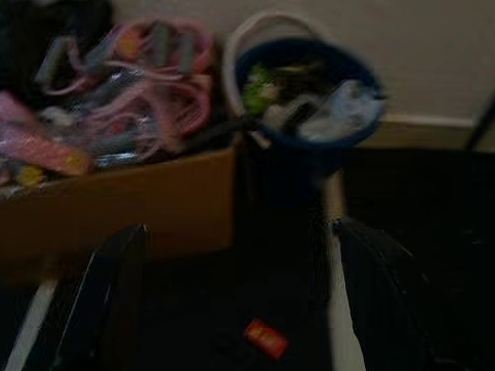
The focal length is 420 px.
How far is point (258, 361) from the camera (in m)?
0.809
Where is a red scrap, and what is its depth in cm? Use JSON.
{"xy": [266, 337], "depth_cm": 83.8}
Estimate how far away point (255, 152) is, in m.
0.845
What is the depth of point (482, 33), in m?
0.918
